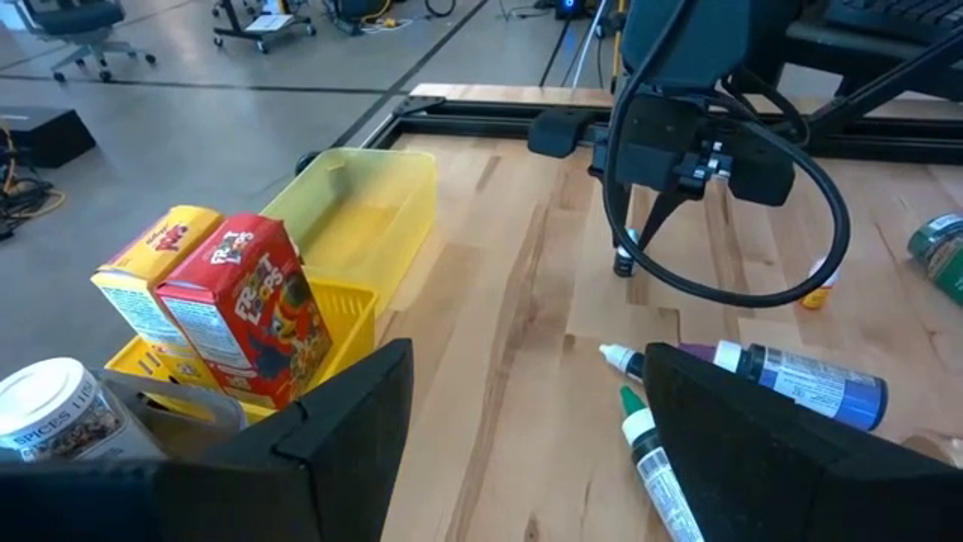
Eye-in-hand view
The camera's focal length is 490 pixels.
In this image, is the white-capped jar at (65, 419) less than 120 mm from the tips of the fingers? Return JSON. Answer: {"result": false}
